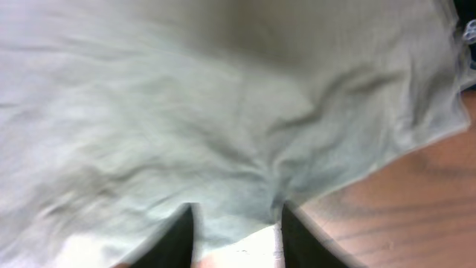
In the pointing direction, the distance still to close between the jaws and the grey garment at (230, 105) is 5 inches.
